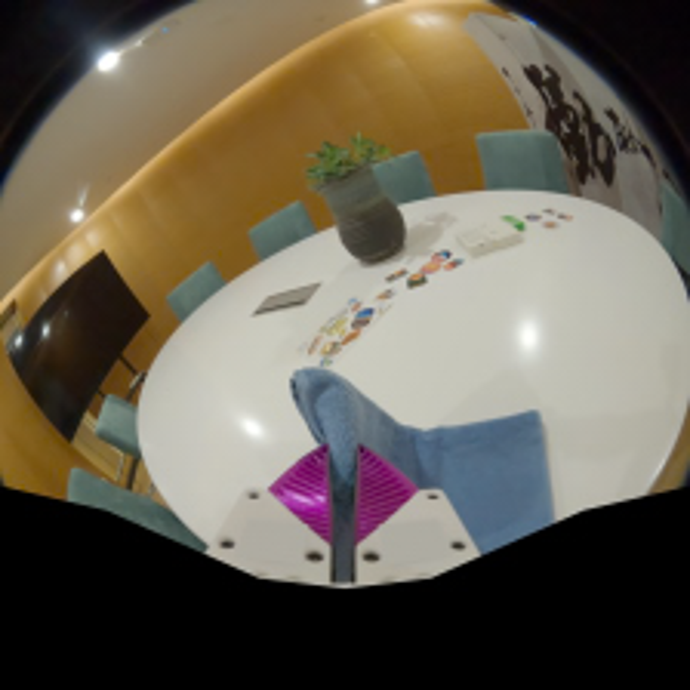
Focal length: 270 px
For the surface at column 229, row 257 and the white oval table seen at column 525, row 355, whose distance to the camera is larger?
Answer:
the surface at column 229, row 257
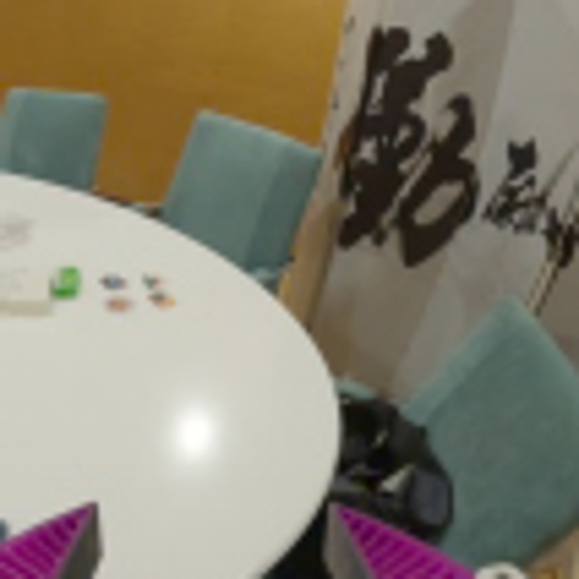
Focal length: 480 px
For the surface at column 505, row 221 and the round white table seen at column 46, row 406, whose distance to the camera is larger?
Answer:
the surface at column 505, row 221
